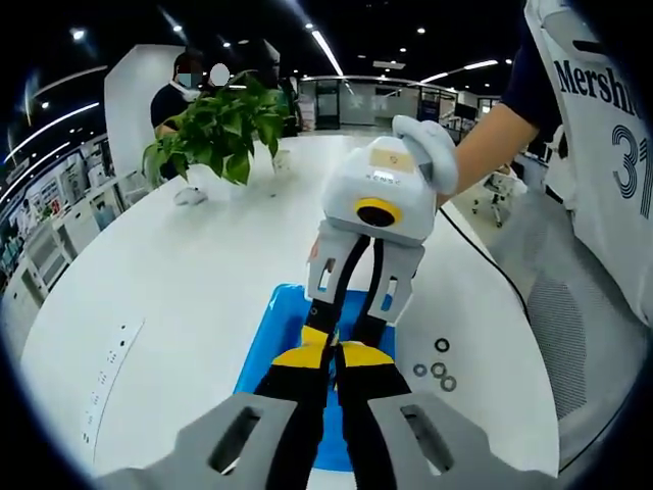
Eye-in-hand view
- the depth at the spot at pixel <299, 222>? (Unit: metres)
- 0.434 m
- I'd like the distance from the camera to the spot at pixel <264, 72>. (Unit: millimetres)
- 1315 mm
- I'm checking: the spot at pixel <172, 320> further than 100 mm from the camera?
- yes
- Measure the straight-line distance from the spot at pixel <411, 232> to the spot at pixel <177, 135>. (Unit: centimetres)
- 53.3 cm
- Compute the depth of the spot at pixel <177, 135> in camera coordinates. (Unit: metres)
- 0.359 m
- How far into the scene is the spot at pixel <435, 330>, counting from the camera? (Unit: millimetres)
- 225 mm
